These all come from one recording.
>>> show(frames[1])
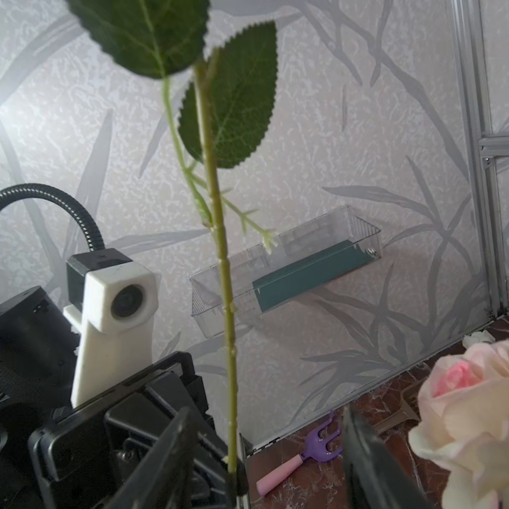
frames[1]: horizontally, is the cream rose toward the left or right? Right.
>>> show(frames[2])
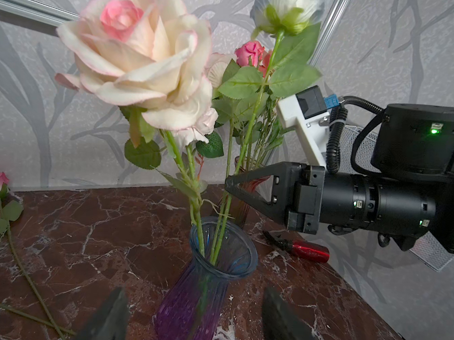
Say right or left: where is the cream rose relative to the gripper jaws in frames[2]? Left.
